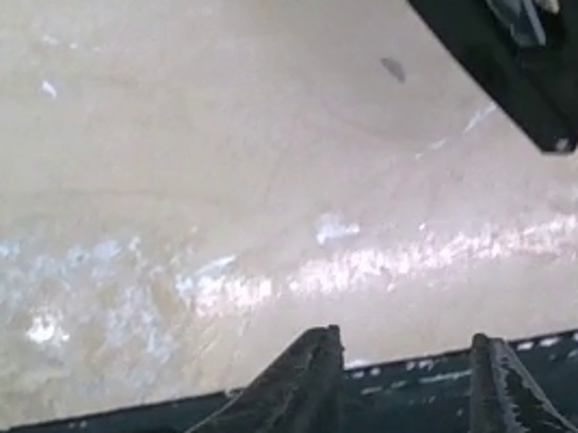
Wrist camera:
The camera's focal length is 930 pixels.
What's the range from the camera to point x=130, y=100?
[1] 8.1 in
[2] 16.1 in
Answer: [2]
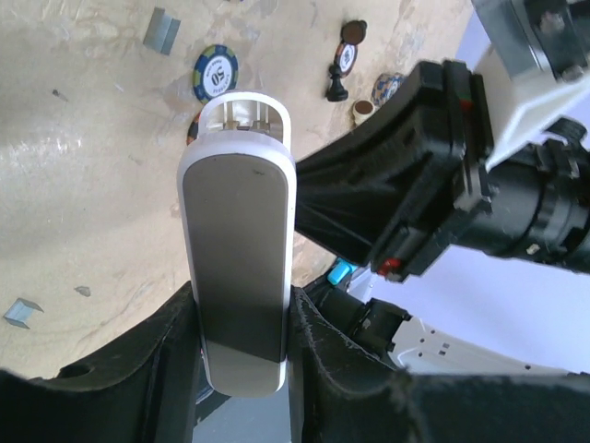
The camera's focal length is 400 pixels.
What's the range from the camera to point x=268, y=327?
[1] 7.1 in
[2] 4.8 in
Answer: [2]
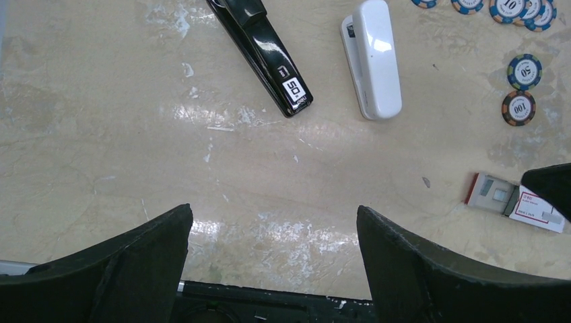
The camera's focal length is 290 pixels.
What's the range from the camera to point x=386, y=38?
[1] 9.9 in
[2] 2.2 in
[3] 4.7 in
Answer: [1]
